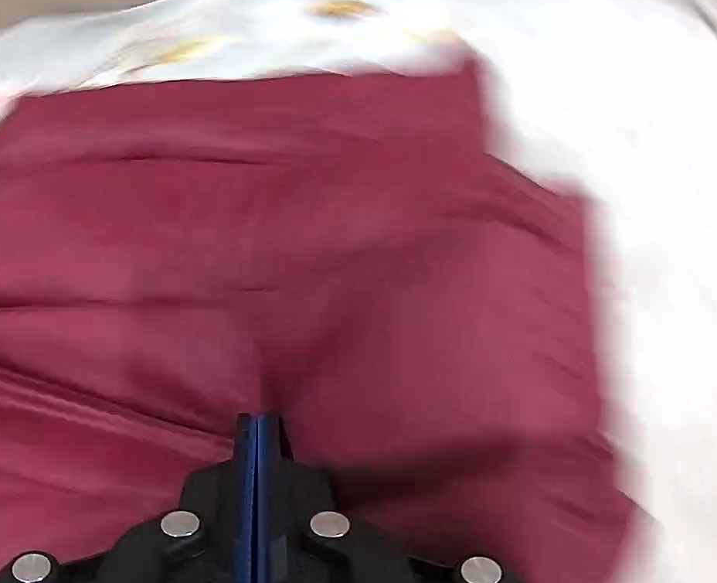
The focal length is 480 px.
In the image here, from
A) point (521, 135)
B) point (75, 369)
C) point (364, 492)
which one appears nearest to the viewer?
point (364, 492)

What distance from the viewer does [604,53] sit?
0.29m

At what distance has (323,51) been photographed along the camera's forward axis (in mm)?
348

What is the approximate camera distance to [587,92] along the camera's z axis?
0.874ft

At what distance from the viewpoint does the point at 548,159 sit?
0.23 meters

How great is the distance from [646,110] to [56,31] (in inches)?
28.23

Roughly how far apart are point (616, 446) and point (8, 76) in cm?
75.6

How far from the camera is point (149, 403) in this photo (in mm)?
130

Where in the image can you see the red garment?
(229, 257)

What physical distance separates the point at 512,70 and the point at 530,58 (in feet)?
0.08

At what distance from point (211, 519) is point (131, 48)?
1.723 feet

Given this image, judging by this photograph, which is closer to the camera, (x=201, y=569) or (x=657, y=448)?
(x=201, y=569)

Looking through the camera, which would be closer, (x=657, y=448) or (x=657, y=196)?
(x=657, y=448)

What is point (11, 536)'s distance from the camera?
0.10 m

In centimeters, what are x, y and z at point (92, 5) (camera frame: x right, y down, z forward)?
(-35.2, -41.4, 50.9)

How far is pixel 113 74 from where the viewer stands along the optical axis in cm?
41.5

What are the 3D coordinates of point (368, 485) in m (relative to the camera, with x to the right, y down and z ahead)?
(0.004, 0.047, 0.109)

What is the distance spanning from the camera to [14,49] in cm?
50.1
